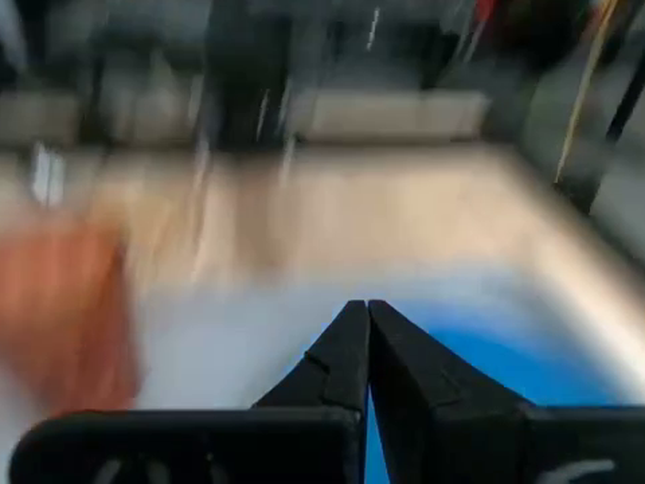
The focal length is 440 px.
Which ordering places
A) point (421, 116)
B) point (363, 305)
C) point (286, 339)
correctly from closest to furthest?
point (363, 305) < point (286, 339) < point (421, 116)

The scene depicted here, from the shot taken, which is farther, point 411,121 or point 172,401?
point 411,121

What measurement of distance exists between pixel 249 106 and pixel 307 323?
1.078ft

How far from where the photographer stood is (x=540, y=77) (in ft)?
9.25

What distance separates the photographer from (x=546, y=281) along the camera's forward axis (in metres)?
0.37

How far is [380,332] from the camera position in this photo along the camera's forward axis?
8.5 centimetres

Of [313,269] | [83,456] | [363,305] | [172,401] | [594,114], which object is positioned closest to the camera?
[83,456]

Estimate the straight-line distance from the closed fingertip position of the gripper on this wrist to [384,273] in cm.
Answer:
27.6

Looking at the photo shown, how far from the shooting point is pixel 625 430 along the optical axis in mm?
34

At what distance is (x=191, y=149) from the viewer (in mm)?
545

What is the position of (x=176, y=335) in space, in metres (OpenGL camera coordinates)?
(-0.108, -0.070, -0.325)

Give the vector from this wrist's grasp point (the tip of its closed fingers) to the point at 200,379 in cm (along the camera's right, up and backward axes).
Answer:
(-9.5, -7.5, -18.8)

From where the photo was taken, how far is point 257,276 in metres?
0.38

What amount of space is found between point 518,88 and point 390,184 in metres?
2.88

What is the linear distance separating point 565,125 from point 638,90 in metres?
0.44

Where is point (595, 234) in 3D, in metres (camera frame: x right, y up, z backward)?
(0.292, 0.008, -0.457)

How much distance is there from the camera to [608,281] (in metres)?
0.40

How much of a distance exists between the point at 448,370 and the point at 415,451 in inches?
0.51

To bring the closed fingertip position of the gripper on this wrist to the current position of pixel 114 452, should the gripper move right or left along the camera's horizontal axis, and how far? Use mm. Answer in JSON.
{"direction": "left", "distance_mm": 29}

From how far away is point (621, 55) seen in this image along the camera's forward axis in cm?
357.9

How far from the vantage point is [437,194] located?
1.674 feet

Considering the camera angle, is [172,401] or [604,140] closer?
[172,401]

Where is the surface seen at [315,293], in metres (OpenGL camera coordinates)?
(-0.006, -0.043, -0.360)

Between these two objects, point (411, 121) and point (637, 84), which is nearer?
point (411, 121)

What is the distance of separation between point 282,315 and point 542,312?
0.21 metres

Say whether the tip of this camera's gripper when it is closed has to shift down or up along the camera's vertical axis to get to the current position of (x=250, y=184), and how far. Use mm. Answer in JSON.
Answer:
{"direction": "up", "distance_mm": 84}

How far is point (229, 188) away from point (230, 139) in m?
0.09
